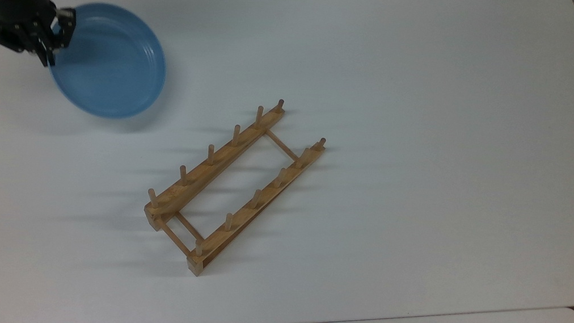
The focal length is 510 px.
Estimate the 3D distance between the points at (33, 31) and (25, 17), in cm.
5.9
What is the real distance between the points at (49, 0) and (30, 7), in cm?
4.2
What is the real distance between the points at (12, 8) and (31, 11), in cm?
2.4
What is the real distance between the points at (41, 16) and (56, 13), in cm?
2.1
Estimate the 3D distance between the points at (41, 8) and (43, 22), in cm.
3.8
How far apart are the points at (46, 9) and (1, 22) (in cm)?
6.7
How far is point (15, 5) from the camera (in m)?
0.64
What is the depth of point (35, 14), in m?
0.66
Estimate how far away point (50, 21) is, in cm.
70.4
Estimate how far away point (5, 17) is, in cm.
65.3
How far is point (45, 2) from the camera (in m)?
0.67
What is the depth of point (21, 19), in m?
0.66
